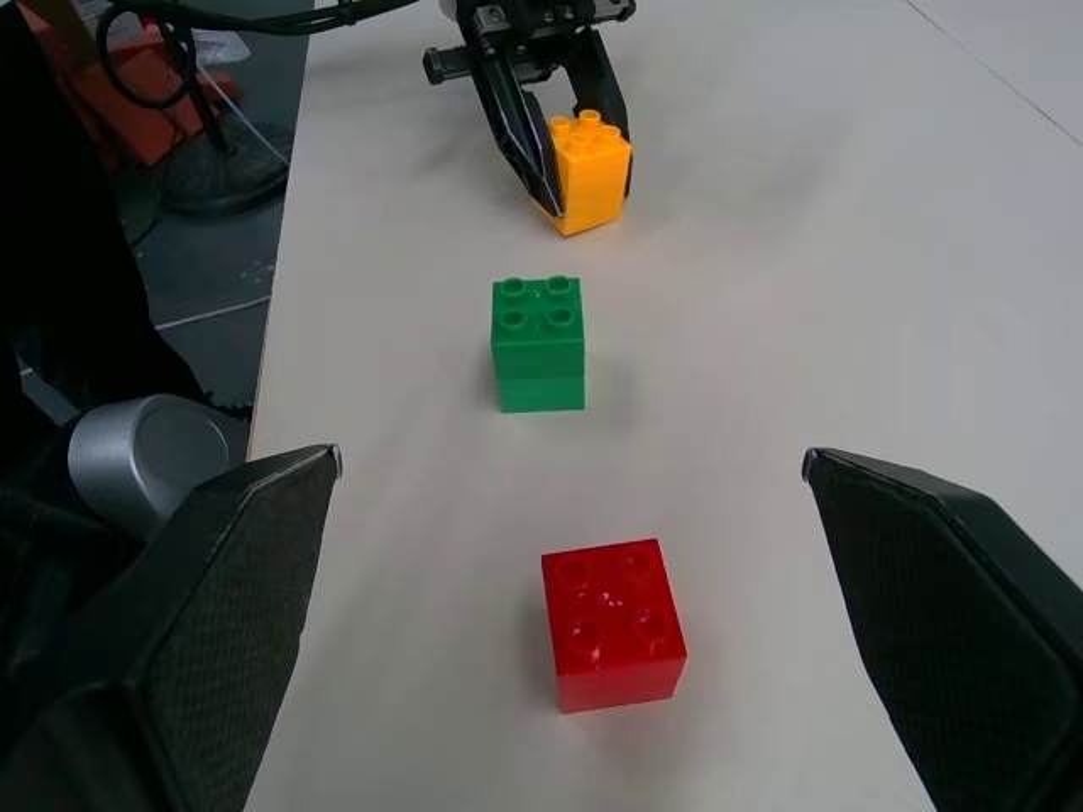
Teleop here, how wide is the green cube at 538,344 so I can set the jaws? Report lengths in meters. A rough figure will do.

0.03 m

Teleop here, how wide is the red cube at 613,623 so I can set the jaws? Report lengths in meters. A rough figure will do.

0.03 m

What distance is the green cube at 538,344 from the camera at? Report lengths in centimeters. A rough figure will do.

21 cm

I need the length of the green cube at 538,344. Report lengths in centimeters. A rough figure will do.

5 cm

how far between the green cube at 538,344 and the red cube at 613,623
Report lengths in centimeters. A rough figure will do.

9 cm

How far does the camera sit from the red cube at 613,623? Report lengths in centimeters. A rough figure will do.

16 cm

